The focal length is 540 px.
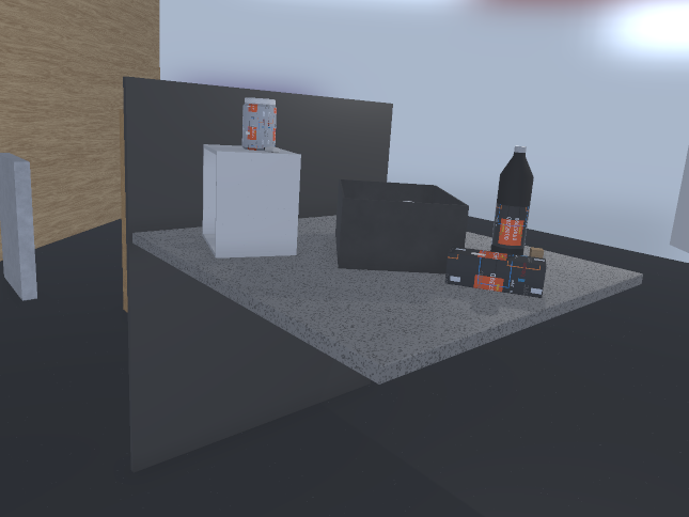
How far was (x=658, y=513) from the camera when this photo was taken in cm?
166.1

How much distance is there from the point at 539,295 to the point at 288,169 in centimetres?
65.5

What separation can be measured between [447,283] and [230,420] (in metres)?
1.05

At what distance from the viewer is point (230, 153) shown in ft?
4.13

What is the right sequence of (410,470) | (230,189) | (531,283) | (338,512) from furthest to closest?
(410,470)
(338,512)
(230,189)
(531,283)

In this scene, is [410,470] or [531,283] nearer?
[531,283]

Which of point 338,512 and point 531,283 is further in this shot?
point 338,512

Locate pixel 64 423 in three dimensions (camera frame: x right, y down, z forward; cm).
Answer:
(-97.9, 57.6, 192.8)

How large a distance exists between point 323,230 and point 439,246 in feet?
1.72

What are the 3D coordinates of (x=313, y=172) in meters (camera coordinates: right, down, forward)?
(-0.108, -0.302, 1.877)

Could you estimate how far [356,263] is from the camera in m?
1.29

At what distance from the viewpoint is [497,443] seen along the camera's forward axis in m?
1.97

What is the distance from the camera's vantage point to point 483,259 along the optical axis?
46.75 inches

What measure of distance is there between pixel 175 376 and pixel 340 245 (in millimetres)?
787

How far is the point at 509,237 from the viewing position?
143.5 centimetres

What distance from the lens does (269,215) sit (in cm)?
133.4

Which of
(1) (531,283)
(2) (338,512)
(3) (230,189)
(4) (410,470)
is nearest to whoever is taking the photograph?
(1) (531,283)

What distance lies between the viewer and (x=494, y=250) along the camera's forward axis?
147.1 cm

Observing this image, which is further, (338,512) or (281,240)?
(338,512)

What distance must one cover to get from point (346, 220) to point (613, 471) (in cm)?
135.1

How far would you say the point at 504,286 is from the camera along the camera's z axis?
1.19m

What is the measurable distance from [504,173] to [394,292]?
51.6 cm

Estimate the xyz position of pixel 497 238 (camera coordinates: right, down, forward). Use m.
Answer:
(0.415, -0.054, 1.456)
